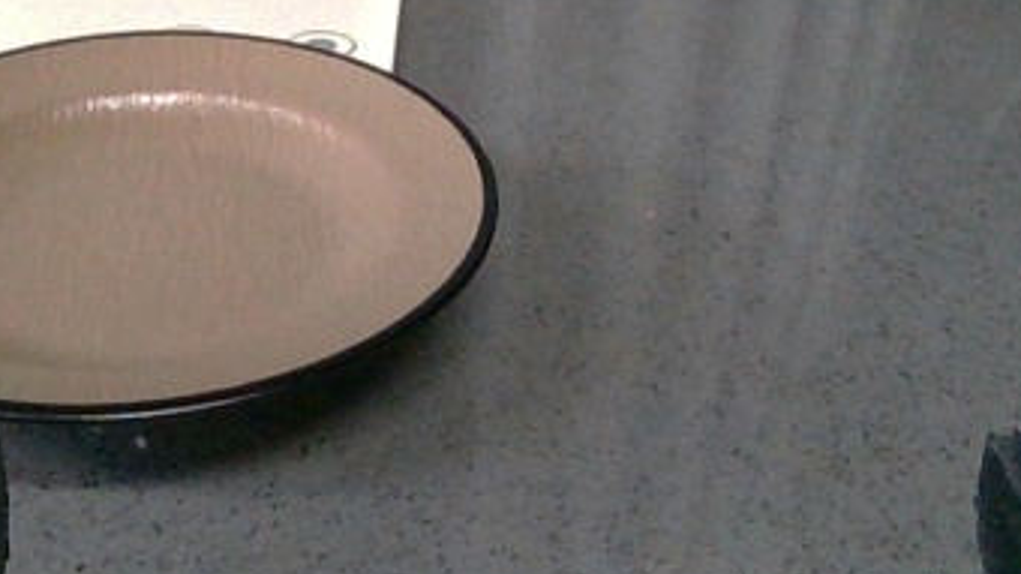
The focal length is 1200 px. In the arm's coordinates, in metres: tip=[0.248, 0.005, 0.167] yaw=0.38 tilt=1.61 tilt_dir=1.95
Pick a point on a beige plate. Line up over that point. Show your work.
Beige plate: at (133, 217)
Where the gripper would land: below the image
Gap right in the image ≈ -0.091 m
Gap up in the image ≈ 0.274 m
Image right, in the arm's axes = (cos(yaw), sin(yaw)) = (cos(0.38), sin(0.38)) = (0.929, 0.371)
Image up, in the arm's axes = (-sin(yaw), cos(yaw)) = (-0.371, 0.929)
Move = gap right × image right + gap up × image up = -0.091 × (0.929, 0.371) + 0.274 × (-0.371, 0.929) = (-0.186, 0.221) m
Goal = tip + move = (0.248, 0.005) + (-0.186, 0.221) = (0.062, 0.226) m
Length of the move = √((-0.186)² + 0.221²) = 0.289 m
Lined up to begin with (within 0.02 m)? 0.289 ≥ 0.02, so no
